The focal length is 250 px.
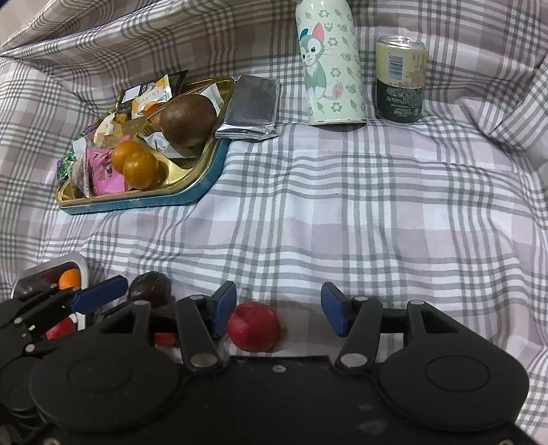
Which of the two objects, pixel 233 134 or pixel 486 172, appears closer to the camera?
pixel 486 172

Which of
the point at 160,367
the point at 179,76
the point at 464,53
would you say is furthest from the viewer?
the point at 179,76

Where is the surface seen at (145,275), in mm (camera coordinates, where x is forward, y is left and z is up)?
(192, 115, -43)

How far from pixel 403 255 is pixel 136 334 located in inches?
7.18

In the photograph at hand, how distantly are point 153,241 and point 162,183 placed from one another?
2.34 inches

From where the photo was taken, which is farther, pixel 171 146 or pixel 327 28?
pixel 171 146

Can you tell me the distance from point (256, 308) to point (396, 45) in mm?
264

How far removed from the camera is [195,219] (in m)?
0.233

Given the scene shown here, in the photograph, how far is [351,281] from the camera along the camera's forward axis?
18.1cm

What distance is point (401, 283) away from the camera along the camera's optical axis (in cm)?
16.7

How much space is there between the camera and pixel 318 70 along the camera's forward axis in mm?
219

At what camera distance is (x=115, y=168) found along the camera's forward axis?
0.230m

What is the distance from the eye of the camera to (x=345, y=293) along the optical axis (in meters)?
0.177

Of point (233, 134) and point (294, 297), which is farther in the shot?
point (233, 134)

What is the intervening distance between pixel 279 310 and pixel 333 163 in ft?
0.461

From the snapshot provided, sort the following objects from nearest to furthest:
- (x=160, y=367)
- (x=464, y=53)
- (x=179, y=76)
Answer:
(x=160, y=367) → (x=464, y=53) → (x=179, y=76)

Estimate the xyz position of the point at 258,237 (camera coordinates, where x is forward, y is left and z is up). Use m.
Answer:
(0.213, 0.019, -0.010)

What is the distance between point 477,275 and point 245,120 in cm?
26.7

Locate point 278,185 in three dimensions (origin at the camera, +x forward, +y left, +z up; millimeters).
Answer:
(234, 2, 36)

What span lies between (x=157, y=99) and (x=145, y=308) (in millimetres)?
332

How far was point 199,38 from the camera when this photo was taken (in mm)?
285

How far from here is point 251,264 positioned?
0.665 feet

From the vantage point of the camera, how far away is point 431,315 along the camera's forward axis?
0.075m
